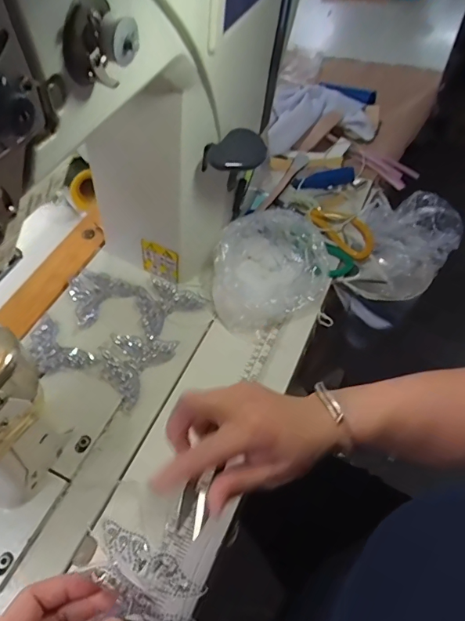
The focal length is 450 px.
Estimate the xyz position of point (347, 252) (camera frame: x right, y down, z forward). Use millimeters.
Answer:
(153, -77, 595)

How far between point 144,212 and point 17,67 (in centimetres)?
30.8

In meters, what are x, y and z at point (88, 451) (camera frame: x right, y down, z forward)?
(-0.142, 0.138, 0.443)

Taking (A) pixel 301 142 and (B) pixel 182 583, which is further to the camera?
(A) pixel 301 142

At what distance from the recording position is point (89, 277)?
548 millimetres

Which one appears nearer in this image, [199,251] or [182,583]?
[182,583]

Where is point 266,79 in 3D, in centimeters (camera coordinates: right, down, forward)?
(3.7, -24.8, 48.5)

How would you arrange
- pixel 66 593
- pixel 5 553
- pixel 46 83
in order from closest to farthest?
pixel 46 83 → pixel 66 593 → pixel 5 553

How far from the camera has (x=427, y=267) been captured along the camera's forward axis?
2.064ft

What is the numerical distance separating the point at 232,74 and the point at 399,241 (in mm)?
304

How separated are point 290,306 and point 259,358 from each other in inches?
2.72

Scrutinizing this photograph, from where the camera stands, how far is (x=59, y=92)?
0.708ft

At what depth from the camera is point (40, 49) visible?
0.193m

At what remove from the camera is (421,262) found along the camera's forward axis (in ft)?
2.046

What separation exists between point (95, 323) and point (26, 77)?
13.97 inches

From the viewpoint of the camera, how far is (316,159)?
28.01 inches

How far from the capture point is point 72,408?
462 mm

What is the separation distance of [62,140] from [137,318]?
1.042 feet

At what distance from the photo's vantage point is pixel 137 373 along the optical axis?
19.44 inches

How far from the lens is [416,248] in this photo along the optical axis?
1.998 feet

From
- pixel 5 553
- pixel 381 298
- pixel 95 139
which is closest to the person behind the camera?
pixel 5 553

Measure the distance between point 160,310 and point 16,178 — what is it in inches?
13.18

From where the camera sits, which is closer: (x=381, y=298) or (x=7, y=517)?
(x=7, y=517)
